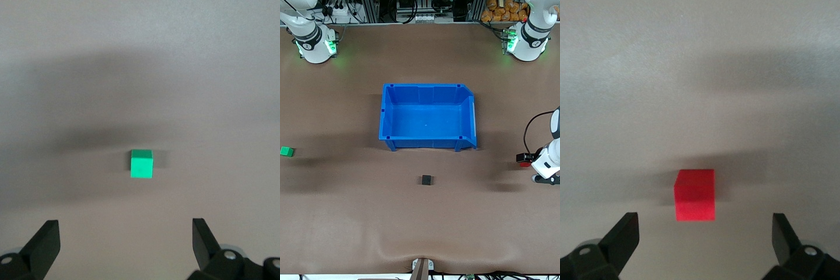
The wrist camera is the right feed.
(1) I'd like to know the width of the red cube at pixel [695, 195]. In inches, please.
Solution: 1.3
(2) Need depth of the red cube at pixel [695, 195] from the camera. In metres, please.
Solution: 0.188
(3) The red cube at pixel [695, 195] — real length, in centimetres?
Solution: 4.8
